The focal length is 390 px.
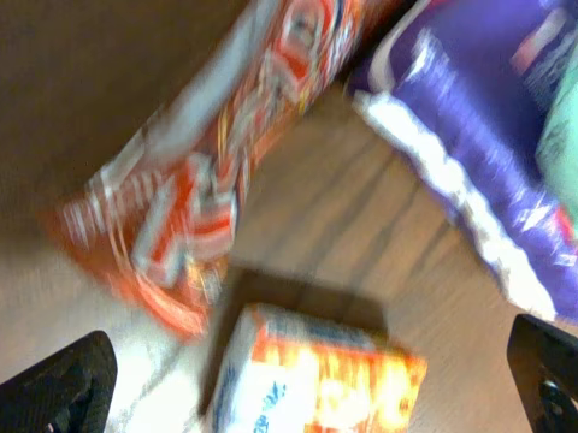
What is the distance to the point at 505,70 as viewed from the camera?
0.104 meters

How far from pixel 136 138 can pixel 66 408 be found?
7.8 cm

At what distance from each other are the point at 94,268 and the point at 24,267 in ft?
0.116

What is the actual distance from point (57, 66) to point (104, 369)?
87mm

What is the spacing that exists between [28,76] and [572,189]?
0.154 metres

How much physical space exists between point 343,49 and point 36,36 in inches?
3.50

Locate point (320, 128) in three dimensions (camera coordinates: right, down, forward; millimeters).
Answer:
(12, -33, 144)

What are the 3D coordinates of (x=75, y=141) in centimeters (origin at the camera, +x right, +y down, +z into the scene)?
(-6.5, -2.3, 12.1)

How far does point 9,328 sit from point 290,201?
0.100 m

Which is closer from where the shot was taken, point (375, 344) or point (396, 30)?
point (396, 30)

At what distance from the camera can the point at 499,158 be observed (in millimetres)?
109

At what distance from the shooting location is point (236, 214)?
11.6cm

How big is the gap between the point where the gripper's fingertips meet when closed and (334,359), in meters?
0.047

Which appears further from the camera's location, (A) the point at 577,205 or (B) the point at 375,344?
(B) the point at 375,344

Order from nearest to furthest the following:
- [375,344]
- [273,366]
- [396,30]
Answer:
[396,30]
[273,366]
[375,344]

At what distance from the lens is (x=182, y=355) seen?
144 mm

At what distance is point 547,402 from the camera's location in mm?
81

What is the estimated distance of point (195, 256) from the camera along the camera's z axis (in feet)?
0.353

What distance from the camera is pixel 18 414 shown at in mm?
66

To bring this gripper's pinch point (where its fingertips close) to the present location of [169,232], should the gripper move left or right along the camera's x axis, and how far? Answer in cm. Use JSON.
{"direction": "left", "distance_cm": 3.4}

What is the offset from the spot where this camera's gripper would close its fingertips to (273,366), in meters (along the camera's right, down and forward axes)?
(-0.008, 0.016, 0.036)

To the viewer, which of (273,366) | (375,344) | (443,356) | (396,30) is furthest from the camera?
(443,356)

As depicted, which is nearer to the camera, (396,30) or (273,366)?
(396,30)

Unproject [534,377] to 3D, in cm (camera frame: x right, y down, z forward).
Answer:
(5.4, 3.5, 8.4)

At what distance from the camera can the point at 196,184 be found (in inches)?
4.17

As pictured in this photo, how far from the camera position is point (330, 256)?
0.157m

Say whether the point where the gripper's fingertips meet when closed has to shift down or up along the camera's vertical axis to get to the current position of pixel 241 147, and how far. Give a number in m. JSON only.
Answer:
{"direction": "up", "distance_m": 0.054}
